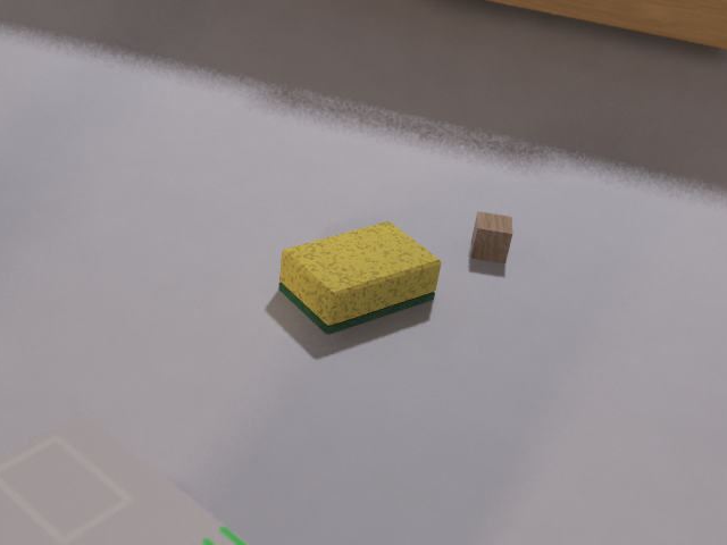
Operator: what depth is the block at column 491, row 237 at
Answer in inches. Number only.
Robot: 28.2
Operator: How far does the camera sit from the sponge at column 358, row 276? Answer in inches. Number only.
Robot: 24.8
Operator: how far away is point column 539, row 511 from the camera in this shot
Answer in inches. Number only.
Robot: 20.6
Operator: Which has the larger distance to the camera, point column 318, row 291 or point column 694, row 165?
Robot: point column 694, row 165
Operator: Is point column 399, row 302 less than 49 inches away from where the picture was taken? Return a boolean.
Robot: True
Operator: Please tell me the depth of point column 302, row 246 as seen from the camera. Answer in inches. Number only.
Robot: 25.6
